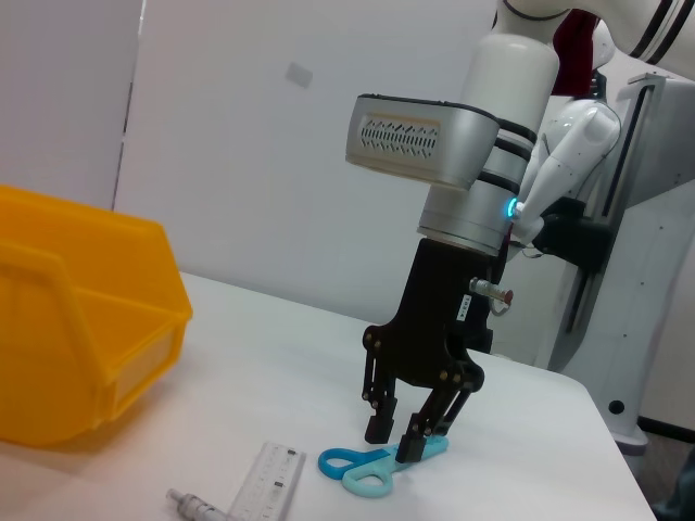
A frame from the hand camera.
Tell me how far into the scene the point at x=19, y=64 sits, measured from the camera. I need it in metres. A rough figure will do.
0.64 m
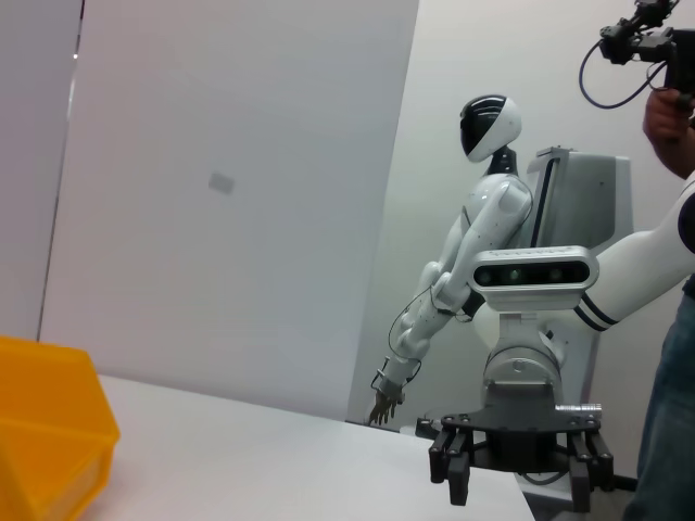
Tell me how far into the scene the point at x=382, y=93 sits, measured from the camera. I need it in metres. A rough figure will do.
0.82 m
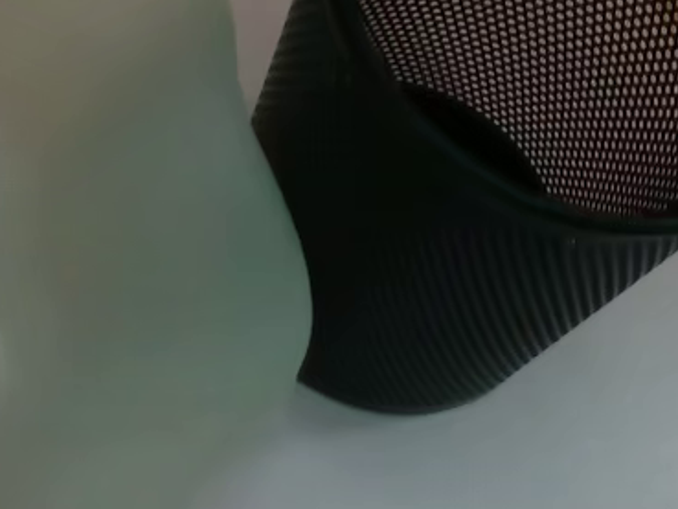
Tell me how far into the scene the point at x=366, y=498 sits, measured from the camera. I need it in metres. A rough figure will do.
0.24 m
